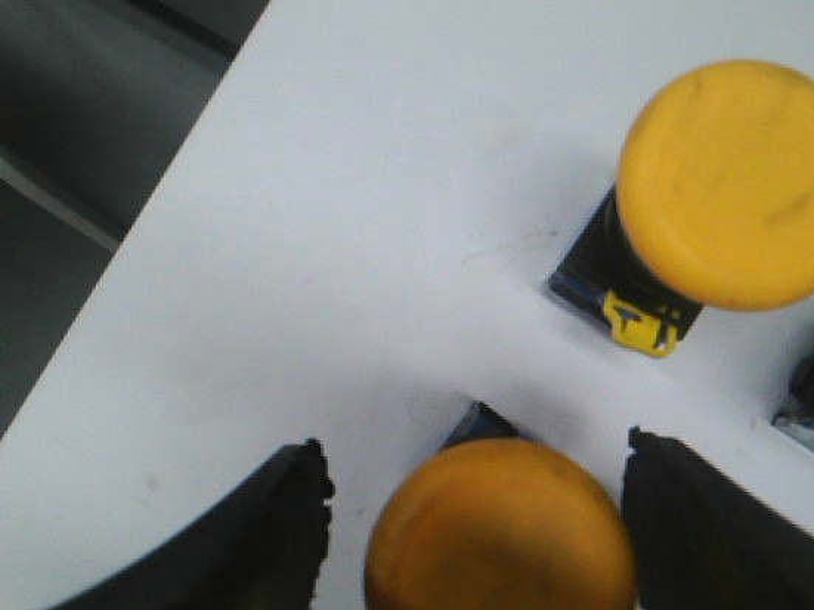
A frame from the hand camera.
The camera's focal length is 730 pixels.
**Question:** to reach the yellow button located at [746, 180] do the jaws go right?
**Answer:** Yes.

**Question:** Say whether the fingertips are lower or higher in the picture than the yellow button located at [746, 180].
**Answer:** The fingertips are lower in the picture.

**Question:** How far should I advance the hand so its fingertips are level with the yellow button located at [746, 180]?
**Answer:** It's 0.5 inches.

